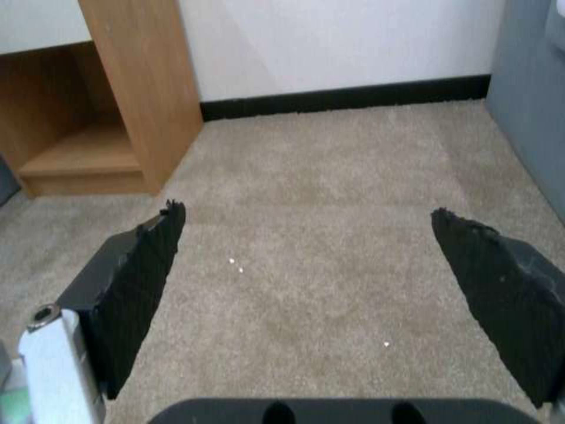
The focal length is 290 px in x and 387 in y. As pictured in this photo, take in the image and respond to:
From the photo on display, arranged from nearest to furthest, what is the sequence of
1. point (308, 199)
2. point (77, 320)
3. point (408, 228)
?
point (77, 320) < point (408, 228) < point (308, 199)

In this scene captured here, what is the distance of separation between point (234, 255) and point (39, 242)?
0.472 meters

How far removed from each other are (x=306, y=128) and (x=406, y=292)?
481 mm

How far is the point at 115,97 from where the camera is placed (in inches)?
23.50

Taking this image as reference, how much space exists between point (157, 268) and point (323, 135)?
71.4 centimetres

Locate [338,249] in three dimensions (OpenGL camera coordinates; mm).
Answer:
(98, -48, -504)

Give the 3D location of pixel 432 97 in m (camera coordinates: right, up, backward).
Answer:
(0.420, 0.243, -0.796)

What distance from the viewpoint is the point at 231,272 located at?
0.506 metres

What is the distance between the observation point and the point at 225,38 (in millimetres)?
820

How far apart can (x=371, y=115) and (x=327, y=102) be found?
5.27 inches

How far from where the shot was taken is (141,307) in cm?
9.0

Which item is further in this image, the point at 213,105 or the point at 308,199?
the point at 213,105

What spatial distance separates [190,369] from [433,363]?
12.68 inches

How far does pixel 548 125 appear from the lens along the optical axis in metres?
0.477

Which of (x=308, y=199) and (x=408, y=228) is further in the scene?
(x=308, y=199)

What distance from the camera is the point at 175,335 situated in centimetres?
43.9

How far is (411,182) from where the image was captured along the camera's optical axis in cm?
59.3

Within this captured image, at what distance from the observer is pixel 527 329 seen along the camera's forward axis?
0.248 ft

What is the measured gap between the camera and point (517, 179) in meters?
0.550

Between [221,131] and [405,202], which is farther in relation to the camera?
[221,131]

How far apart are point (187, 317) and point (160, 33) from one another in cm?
56.2

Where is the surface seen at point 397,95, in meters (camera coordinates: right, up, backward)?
(0.328, 0.251, -0.811)

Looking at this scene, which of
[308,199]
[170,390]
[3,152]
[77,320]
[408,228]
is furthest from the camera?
[3,152]
